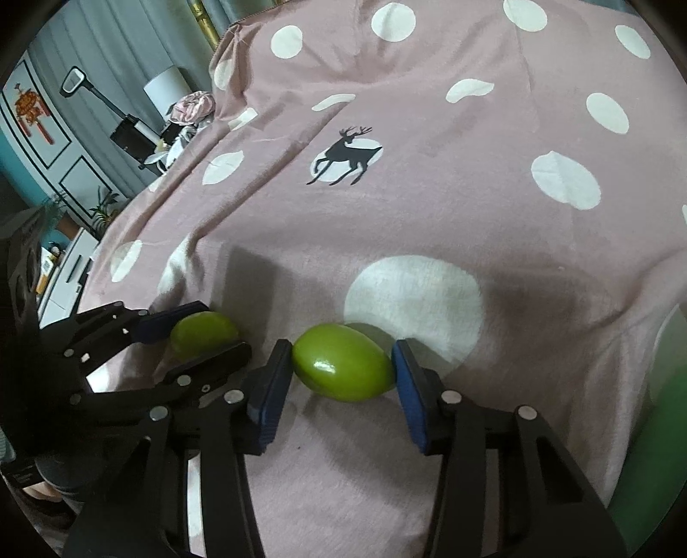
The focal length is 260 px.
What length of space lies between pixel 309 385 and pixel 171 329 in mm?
108

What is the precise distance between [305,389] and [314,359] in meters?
0.04

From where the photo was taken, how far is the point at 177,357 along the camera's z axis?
132 millimetres

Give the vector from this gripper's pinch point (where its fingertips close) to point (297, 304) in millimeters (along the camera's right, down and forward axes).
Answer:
(-27, -24, 14)

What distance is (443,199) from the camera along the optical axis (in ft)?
0.55

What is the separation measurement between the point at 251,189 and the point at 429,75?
292 mm

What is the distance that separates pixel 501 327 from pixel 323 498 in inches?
4.56

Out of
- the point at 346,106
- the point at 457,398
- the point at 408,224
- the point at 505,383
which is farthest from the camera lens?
the point at 346,106

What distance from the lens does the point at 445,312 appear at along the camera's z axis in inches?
4.37

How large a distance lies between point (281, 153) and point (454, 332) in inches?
9.69

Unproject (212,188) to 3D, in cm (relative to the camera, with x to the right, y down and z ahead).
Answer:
(-16.3, -11.3, 28.1)

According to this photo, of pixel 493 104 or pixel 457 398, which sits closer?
pixel 457 398

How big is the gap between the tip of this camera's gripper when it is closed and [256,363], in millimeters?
57

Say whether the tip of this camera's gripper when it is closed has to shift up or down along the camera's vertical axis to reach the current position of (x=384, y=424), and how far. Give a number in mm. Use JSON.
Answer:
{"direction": "down", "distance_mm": 30}

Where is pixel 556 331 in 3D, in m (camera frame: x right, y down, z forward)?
(0.090, 0.022, 0.084)

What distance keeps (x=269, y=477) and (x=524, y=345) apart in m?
0.14

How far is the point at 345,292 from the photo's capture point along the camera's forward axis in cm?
13.0

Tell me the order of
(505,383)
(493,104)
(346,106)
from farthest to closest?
(346,106) → (493,104) → (505,383)

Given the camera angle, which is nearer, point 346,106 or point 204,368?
point 204,368

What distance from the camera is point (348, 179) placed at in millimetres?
205

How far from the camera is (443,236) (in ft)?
0.49

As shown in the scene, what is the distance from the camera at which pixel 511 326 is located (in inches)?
3.87

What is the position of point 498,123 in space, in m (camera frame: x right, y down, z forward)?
(0.151, -0.156, 0.194)

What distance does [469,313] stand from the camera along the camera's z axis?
0.11m

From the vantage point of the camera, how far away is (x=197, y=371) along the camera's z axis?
4.34 inches

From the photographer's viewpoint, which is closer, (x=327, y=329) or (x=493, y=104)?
(x=327, y=329)

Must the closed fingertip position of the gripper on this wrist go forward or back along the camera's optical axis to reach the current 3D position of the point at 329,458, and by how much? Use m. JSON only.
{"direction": "back", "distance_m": 0.023}
